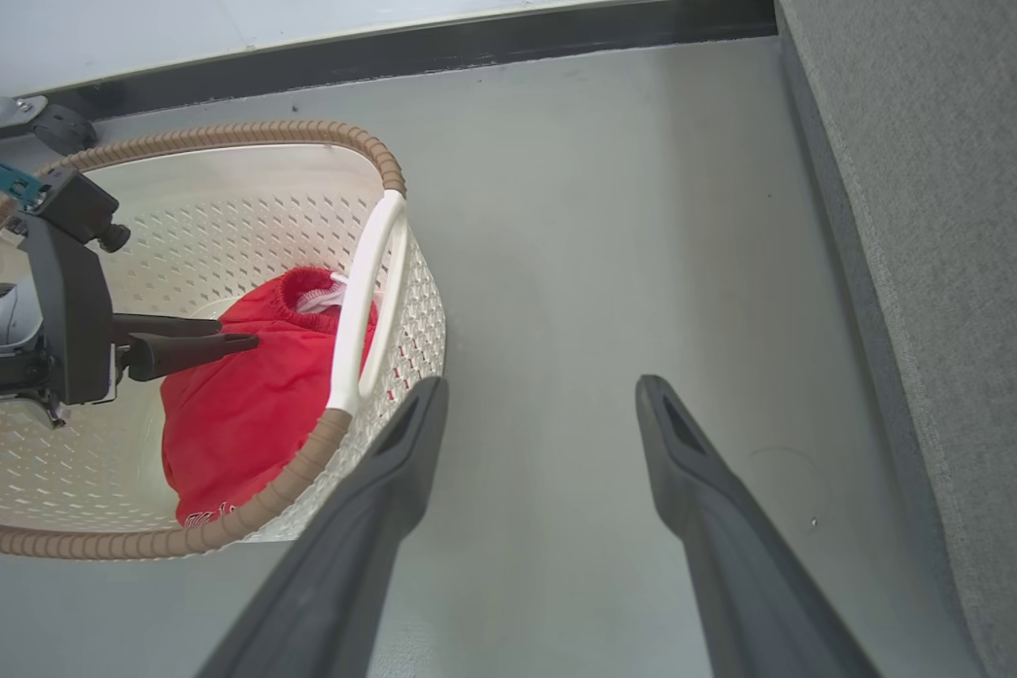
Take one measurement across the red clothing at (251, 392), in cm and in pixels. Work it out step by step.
Real size ≈ 15.6 cm
Edge pixels: (169, 483), (328, 308)
Apparent size = √((328 − 169)² + (483 − 308)²) = 236 px
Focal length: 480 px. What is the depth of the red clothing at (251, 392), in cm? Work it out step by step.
Depth = focal length × real size / apparent size = 480 × 15.6 / 236 = 31.7 cm
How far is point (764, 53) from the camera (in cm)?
44.2
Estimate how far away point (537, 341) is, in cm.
36.0
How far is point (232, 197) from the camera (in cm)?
31.5
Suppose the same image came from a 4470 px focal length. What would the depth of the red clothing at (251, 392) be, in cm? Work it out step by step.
Depth = focal length × real size / apparent size = 4470 × 15.6 / 236 = 295.5 cm
